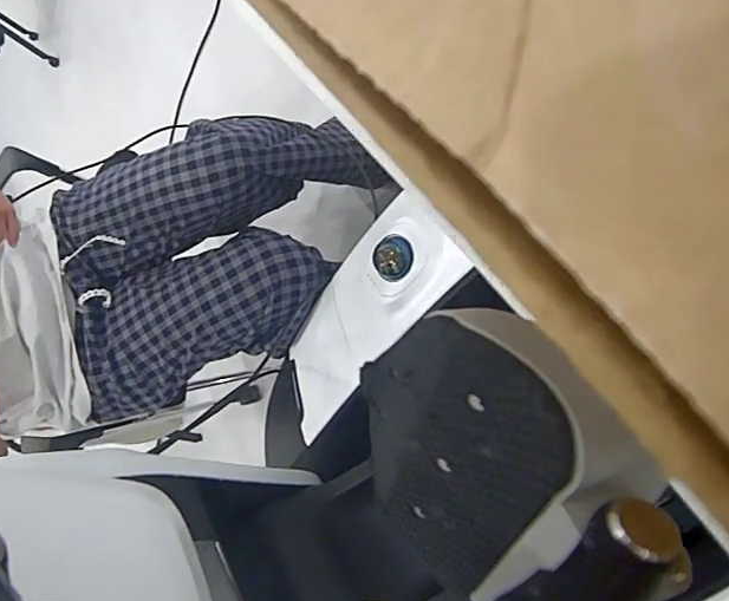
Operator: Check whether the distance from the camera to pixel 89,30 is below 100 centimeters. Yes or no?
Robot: no
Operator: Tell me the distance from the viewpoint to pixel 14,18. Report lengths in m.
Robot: ~2.590 meters
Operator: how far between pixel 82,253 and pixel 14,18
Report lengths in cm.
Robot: ~271.8 centimeters
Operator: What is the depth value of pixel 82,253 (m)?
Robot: ~0.768 meters
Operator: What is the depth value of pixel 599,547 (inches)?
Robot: ~3.2 inches
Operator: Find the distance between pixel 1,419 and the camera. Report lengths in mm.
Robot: ~755 millimeters
